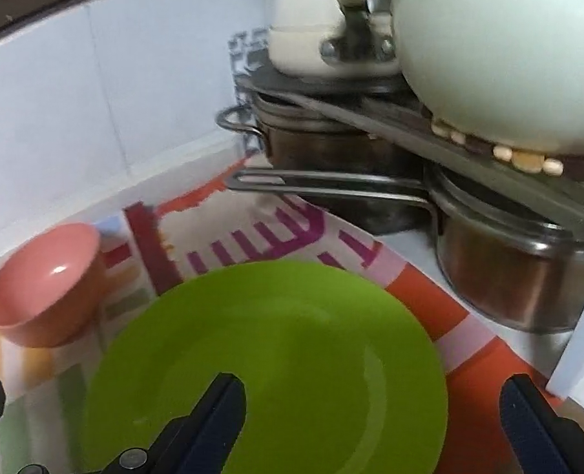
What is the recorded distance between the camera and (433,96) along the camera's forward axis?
0.165 metres

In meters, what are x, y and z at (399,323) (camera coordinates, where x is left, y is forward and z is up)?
(-0.061, 0.218, -0.049)

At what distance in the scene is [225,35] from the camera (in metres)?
0.364

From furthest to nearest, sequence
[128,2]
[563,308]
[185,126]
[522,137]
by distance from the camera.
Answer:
[185,126] → [128,2] → [563,308] → [522,137]

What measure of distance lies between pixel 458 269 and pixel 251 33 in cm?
28.5

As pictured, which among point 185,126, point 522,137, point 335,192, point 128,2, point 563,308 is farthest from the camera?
point 185,126

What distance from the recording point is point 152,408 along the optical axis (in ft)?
0.690

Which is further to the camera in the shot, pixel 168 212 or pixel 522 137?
pixel 168 212

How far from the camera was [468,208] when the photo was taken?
193mm

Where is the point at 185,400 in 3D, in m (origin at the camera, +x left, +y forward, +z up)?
(0.066, 0.215, -0.093)

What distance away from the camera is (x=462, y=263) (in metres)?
0.224

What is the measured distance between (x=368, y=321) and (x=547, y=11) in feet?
0.613

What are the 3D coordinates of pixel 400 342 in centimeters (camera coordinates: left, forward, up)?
(-5.9, 20.9, -5.9)

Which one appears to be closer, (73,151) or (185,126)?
(73,151)

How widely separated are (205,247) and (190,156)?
4.67 inches

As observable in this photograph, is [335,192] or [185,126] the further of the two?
[185,126]

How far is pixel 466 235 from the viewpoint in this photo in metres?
0.208

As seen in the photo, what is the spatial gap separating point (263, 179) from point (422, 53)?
0.165 meters

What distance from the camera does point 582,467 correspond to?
5.4cm

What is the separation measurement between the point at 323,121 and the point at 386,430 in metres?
0.200

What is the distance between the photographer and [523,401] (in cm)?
8.2

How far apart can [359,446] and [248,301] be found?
12.3cm

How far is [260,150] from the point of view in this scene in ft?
1.356
